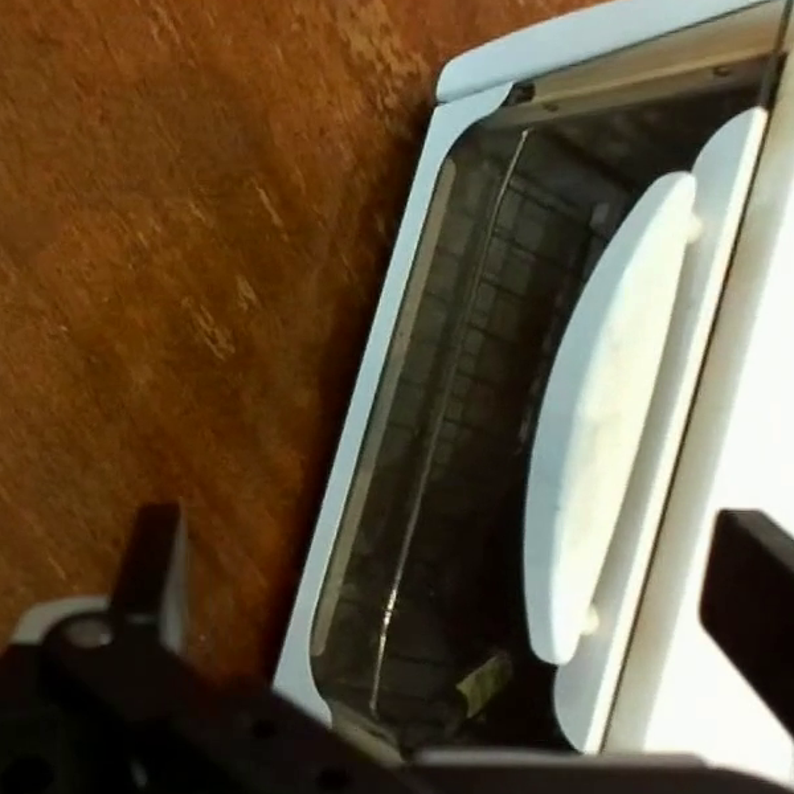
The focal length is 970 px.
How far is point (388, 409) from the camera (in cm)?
43.1
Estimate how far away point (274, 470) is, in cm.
45.0
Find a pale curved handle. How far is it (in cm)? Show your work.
Pixel: (601, 384)
Endpoints: (532, 645), (654, 182)
Size in pixels = √((654 − 532)² + (645 − 182)²) = 479 px
Real size ≈ 13.4 cm
Depth = focal length × real size / size in pixels = 970 × 13.4 / 479 = 27.1 cm
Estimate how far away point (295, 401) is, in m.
0.451
